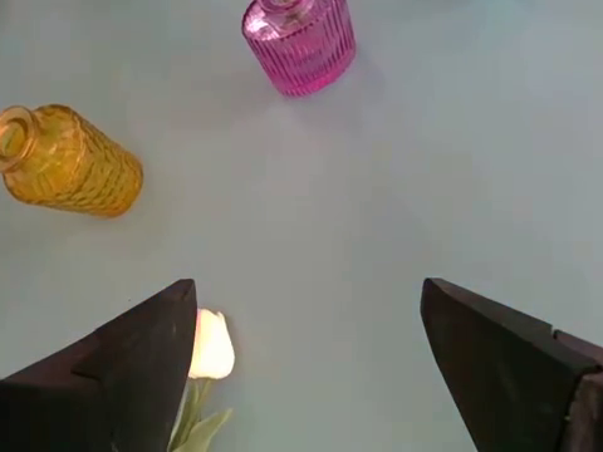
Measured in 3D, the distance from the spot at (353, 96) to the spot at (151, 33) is 20.0 cm.
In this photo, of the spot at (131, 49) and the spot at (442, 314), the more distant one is the spot at (131, 49).
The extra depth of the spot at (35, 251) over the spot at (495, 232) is 8.4 cm.
